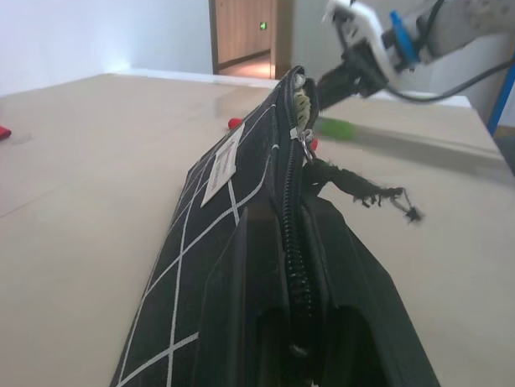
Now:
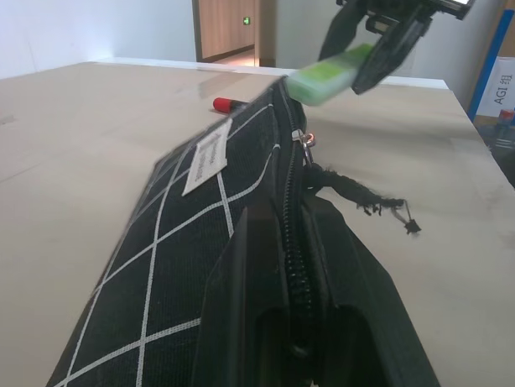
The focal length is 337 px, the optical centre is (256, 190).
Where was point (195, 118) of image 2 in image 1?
[211, 139]
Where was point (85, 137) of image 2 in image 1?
[102, 158]
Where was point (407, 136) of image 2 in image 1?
[428, 162]
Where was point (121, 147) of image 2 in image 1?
[136, 171]
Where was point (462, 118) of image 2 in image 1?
[486, 141]
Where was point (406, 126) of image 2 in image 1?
[427, 150]
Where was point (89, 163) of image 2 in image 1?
[105, 188]
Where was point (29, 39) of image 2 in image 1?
[50, 53]
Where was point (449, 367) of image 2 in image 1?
out of view
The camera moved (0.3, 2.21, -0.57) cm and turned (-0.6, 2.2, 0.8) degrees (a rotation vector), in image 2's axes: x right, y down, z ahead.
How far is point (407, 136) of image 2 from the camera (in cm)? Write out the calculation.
In image 1: (428, 162)
Lens distortion: small
Corrected for the turn = (428, 162) rotated by (0.6, -2.2, -0.8) degrees = (412, 157)
Parallax in y = 157 − 136 = 21 px
Pixels from centre = 157 − 190 = -33 px
Depth = (focal length × move down − pixels from centre × move ahead) / parallax = (337 × 2.21 − (-33) × (-0.57)) / 21 = (744.77 − 18.81) / 21 = 725.96 / 21 = 34.6 cm
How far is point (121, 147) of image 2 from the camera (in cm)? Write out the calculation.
In image 1: (136, 171)
Lens distortion: small
Corrected for the turn = (136, 171) rotated by (0.6, -2.2, -0.8) degrees = (121, 169)
Parallax in y = 169 − 147 = 22 px
Pixels from centre = 169 − 190 = -21 px
Depth = (focal length × move down − pixels from centre × move ahead) / parallax = (337 × 2.21 − (-21) × (-0.57)) / 22 = (744.77 − 11.97) / 22 = 732.8 / 22 = 33.3 cm
